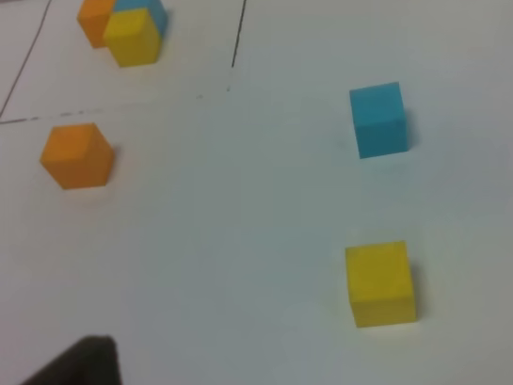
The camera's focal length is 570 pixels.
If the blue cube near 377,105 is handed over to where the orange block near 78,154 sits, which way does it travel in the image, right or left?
left
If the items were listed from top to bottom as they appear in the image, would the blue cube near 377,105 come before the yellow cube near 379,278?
yes
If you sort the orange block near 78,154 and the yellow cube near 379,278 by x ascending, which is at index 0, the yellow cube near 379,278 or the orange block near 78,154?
the orange block
